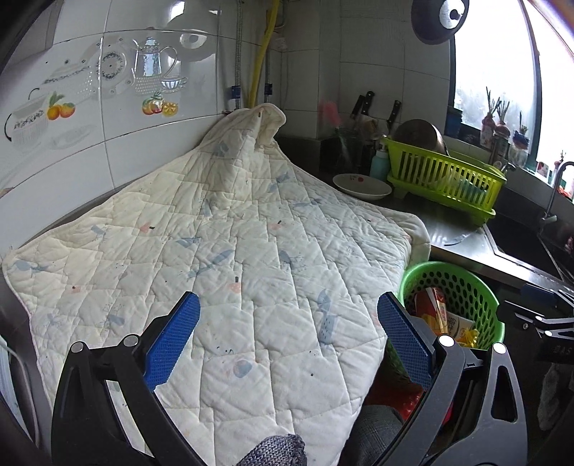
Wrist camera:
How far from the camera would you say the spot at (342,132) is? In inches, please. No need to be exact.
30 in.
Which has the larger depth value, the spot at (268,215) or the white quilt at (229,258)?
The spot at (268,215).
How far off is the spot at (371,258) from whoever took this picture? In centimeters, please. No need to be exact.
38 cm.
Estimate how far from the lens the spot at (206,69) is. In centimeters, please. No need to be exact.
44 cm.
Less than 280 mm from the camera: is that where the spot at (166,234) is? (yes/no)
No.
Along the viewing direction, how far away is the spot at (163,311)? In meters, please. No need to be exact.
0.26 m.
